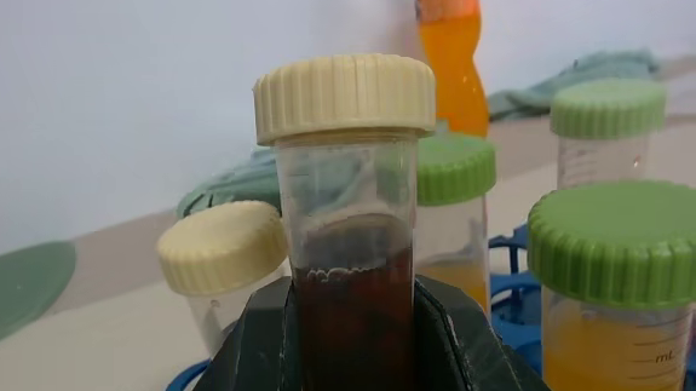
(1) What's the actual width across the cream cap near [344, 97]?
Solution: 1.1 cm
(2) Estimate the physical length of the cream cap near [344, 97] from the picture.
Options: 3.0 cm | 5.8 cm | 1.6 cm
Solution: 3.0 cm
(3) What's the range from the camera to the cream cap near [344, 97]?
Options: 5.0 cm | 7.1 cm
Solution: 7.1 cm
